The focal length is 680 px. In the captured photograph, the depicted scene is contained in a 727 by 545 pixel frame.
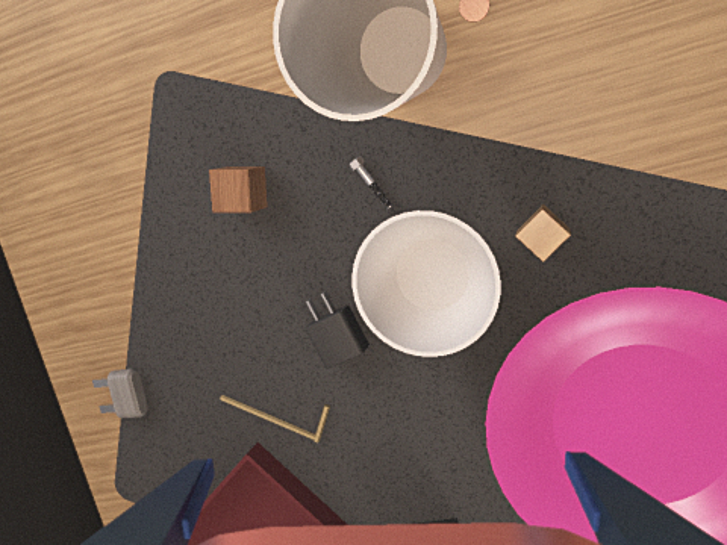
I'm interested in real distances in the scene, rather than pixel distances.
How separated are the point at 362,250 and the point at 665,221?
0.605ft

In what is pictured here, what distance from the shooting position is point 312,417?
505 millimetres

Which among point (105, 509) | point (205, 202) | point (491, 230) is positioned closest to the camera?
point (491, 230)

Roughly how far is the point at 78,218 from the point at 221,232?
0.122 m

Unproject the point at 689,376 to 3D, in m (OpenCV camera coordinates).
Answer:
(0.202, 0.064, 0.420)

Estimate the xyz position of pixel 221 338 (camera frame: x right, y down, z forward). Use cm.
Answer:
(-10.7, 5.0, 51.1)

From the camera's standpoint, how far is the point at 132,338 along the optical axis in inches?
20.98

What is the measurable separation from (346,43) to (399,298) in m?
0.168

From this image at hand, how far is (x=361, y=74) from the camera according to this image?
1.393 feet

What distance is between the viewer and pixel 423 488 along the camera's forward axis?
0.493 m

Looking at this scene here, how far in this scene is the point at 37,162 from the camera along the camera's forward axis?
0.520 metres

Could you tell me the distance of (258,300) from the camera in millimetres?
495

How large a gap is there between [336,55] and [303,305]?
17.7cm

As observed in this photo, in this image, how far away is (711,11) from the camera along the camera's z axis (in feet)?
1.236

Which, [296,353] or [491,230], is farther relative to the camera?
[296,353]

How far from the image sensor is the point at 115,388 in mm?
530

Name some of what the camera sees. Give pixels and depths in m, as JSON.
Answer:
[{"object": "cup", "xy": [358, 53], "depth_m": 0.428}, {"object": "plug", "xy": [335, 333], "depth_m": 0.462}, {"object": "cube", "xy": [542, 232], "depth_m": 0.406}, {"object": "bowl", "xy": [426, 283], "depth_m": 0.453}, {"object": "bolt", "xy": [370, 180], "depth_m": 0.444}, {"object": "plate", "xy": [661, 414], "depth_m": 0.430}]
